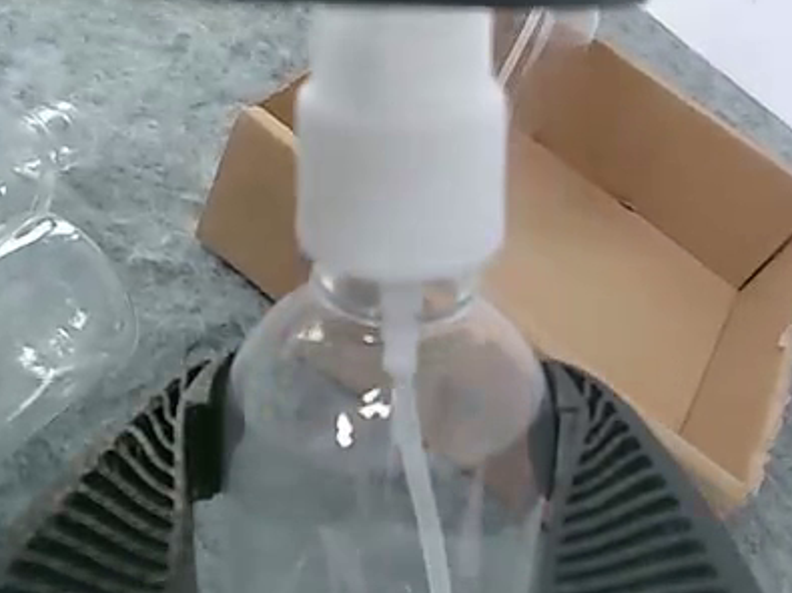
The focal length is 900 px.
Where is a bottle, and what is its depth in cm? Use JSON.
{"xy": [385, 445], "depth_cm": 10.9}
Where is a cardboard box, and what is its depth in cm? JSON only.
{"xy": [658, 267], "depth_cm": 34.7}
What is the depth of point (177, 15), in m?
0.343
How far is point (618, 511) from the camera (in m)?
0.097
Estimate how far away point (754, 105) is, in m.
0.472
